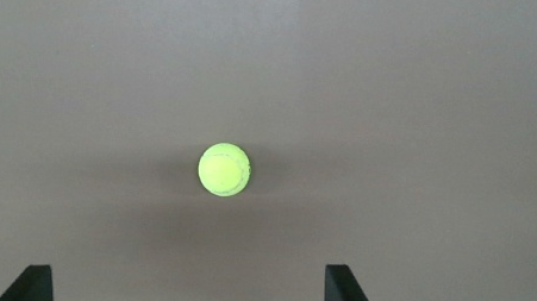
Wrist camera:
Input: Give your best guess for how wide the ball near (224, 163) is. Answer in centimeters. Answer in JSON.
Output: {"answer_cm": 6.4}
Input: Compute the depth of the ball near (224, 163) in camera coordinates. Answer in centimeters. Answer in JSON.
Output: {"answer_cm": 56.0}
